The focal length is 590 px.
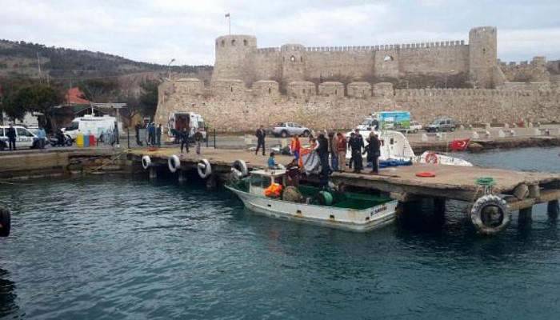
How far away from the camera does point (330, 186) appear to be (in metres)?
19.9

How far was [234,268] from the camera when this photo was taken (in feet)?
48.2

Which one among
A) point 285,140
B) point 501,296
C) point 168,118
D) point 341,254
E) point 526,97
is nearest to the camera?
point 501,296

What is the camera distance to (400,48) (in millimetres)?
66875

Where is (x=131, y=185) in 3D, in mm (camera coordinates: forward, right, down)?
(28469, -7206, 1224)

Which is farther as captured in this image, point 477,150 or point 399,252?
point 477,150

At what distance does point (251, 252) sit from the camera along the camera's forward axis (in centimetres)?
1616

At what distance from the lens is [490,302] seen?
1227 centimetres

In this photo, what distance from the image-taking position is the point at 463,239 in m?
17.1

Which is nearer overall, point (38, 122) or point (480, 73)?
point (38, 122)

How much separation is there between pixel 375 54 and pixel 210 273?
55.4 m

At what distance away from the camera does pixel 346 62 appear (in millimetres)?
66188

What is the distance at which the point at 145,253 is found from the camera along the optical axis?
53.0ft

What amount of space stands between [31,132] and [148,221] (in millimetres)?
18053

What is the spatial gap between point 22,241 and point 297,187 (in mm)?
8774

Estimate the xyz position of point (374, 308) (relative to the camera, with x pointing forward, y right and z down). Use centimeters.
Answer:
(1211, 194, 307)

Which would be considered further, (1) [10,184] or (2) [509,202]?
(1) [10,184]

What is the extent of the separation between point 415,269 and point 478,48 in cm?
5423

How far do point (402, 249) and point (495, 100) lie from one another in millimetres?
47178

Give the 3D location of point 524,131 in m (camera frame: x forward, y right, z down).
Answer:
(52.44, 21.86, -2.54)

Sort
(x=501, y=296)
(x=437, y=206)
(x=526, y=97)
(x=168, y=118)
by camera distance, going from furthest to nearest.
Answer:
1. (x=526, y=97)
2. (x=168, y=118)
3. (x=437, y=206)
4. (x=501, y=296)

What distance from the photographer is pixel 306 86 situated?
50.6m

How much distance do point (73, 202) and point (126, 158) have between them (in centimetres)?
927
